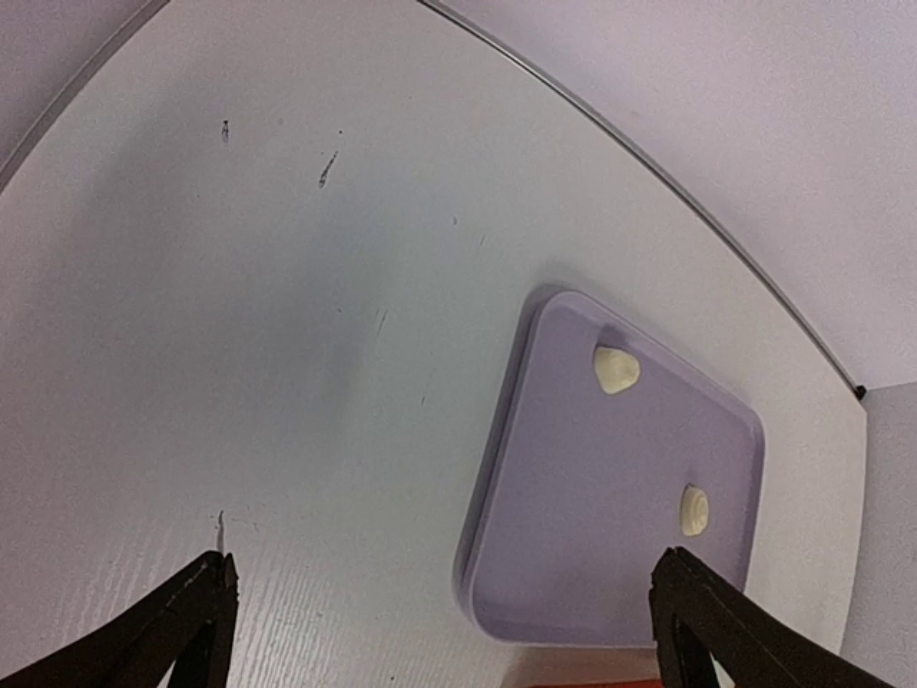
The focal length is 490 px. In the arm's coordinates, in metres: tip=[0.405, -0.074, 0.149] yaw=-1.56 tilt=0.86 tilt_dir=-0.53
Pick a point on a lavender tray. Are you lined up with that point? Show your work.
Lavender tray: at (593, 466)
Going straight down, the gripper lands at: (290, 516)
Offset right in the image ≈ 0.190 m
Offset up in the image ≈ 0.023 m
Image right, in the arm's axes = (cos(yaw), sin(yaw)) = (cos(-1.56), sin(-1.56)) = (0.011, -1.000)
Image up, in the arm's axes = (-sin(yaw), cos(yaw)) = (1.000, 0.011)
Move = offset right * image right + offset up * image up = 0.190 * (0.011, -1.000) + 0.023 * (1.000, 0.011) = (0.025, -0.190) m
Goal = tip + move = (0.405, -0.074) + (0.025, -0.190) = (0.430, -0.264) m
Length of the move = sqrt(0.025^2 + (-0.190)^2) = 0.192 m
Lined up (within 0.02 m)? 0.192 >= 0.02, so no
